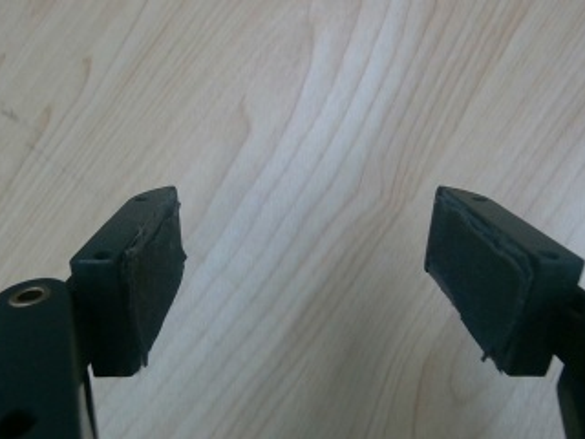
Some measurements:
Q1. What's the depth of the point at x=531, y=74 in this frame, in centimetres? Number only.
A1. 15.3

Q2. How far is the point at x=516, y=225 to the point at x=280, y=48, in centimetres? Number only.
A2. 13.7

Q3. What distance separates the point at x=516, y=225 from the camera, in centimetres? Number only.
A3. 8.1

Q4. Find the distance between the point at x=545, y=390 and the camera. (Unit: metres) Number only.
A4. 0.122

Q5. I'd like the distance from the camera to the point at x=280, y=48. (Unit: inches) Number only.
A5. 7.1

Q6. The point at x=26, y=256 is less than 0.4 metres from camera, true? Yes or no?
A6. Yes

